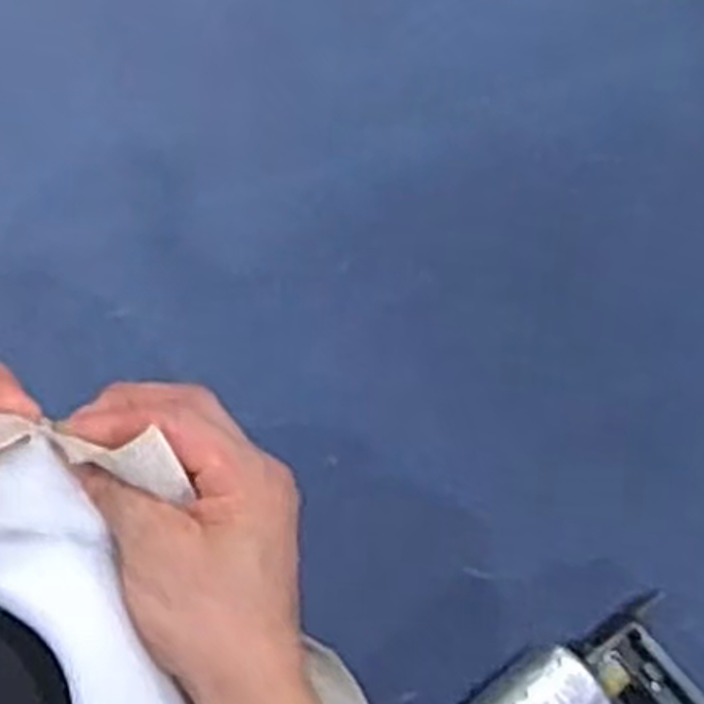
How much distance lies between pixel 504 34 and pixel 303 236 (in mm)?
149

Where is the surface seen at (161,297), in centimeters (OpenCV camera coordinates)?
(-9.1, -2.6, 57.1)

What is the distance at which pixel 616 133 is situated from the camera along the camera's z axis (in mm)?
618

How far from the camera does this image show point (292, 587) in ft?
1.522

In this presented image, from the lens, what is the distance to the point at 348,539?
21.27 inches

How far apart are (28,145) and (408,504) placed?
25.6cm

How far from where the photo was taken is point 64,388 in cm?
56.2

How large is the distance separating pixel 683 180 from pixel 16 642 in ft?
1.283

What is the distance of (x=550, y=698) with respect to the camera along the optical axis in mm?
503

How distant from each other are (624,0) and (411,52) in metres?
0.112

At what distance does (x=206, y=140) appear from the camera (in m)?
0.590

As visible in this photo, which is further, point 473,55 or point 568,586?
point 473,55

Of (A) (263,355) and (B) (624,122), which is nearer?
(A) (263,355)

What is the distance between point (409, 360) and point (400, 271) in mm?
45

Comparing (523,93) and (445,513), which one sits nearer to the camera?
(445,513)

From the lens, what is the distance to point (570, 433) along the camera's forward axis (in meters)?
0.583

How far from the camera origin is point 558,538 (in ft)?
1.857

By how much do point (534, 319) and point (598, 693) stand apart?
189 mm

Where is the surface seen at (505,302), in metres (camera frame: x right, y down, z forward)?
(0.076, -0.024, 0.599)

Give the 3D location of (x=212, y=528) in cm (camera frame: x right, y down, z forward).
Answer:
(-5.4, 6.8, 45.3)

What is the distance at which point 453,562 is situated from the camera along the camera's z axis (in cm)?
55.4
